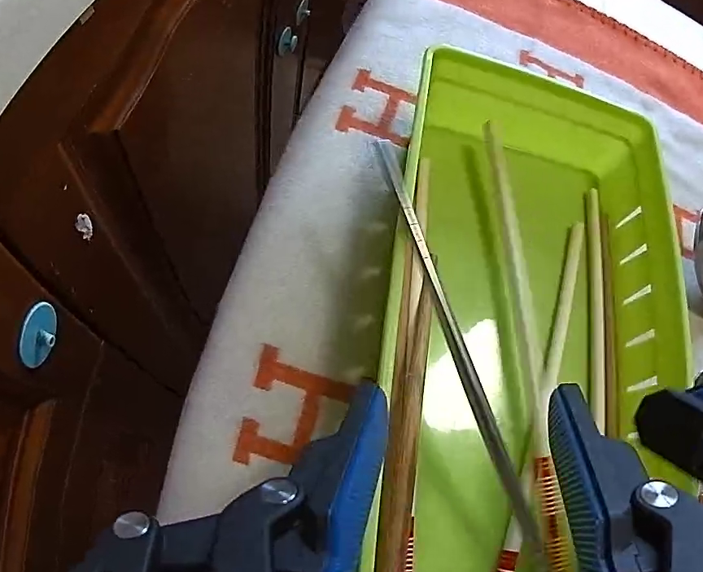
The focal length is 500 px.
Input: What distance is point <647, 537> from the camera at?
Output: About 0.06 m.
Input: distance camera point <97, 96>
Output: About 0.24 m.
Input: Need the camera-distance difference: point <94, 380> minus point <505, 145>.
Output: About 0.10 m.
